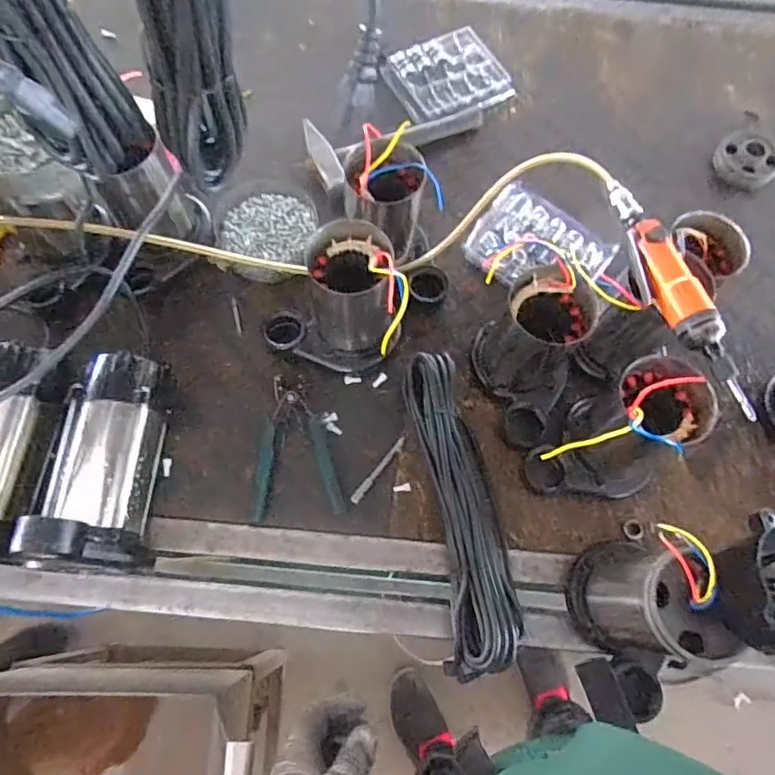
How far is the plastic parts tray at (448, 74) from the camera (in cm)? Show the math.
Edge pixels: (395, 96), (498, 59)
Physical size across the view ≈ 17.5 cm
Size in pixels = sqrt((498 - 395)^2 + (96 - 59)^2) = 109 px
Focal length ≈ 550 px
Depth = focal length * physical size / size in pixels = 550 * 17.5 / 109 = 88.3 cm
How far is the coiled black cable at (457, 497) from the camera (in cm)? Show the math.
Edge pixels: (438, 354), (490, 674)
Physical size across the view ≈ 37.6 cm
Size in pixels = sqrt((490 - 438)^2 + (674 - 354)^2) = 324 px
Depth = focal length * physical size / size in pixels = 550 * 37.6 / 324 = 63.8 cm
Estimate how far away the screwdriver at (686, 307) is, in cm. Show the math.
Edge pixels: (613, 182), (755, 421)
Physical size across the view ≈ 27.6 cm
Size in pixels = sqrt((755 - 613)^2 + (421 - 182)^2) = 278 px
Depth = focal length * physical size / size in pixels = 550 * 27.6 / 278 = 54.6 cm
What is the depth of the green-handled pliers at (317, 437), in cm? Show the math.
Edge pixels: (276, 376), (343, 513)
Physical size across the view ≈ 18.4 cm
Size in pixels = sqrt((343 - 276)^2 + (513 - 376)^2) = 153 px
Depth = focal length * physical size / size in pixels = 550 * 18.4 / 153 = 66.1 cm
